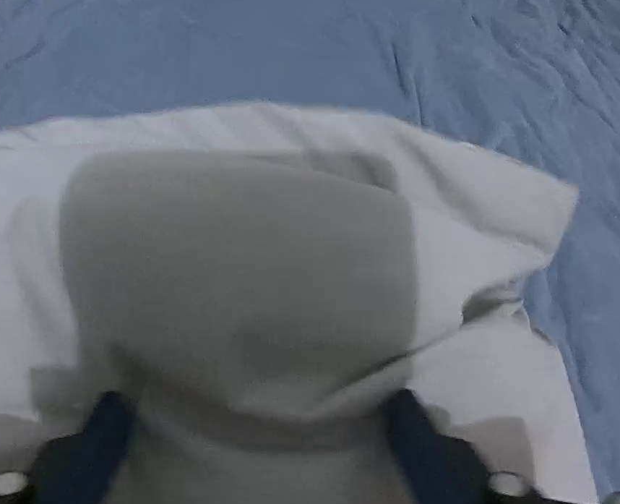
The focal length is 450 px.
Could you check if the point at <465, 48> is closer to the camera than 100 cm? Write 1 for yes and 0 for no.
1
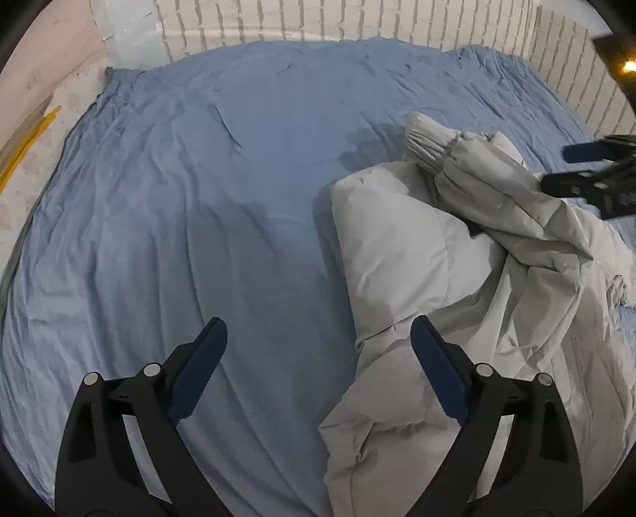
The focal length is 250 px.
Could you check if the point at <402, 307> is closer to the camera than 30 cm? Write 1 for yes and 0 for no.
1
